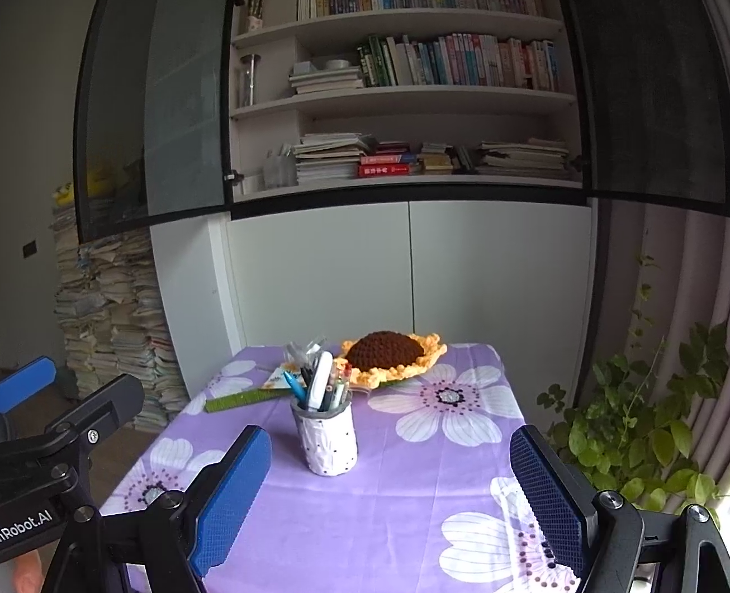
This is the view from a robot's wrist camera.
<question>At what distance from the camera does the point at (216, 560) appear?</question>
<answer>About 6.1 cm.</answer>
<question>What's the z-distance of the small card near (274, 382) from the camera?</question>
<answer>About 57.2 cm.</answer>
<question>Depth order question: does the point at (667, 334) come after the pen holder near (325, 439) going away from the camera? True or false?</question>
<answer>True.</answer>
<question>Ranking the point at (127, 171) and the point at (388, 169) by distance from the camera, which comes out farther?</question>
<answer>The point at (388, 169).</answer>
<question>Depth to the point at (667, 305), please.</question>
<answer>About 56.0 cm.</answer>
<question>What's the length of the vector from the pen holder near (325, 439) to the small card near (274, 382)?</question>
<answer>About 23.0 cm.</answer>
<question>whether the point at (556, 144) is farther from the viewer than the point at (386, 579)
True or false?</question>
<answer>True.</answer>
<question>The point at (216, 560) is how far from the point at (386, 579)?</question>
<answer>About 27.1 cm.</answer>
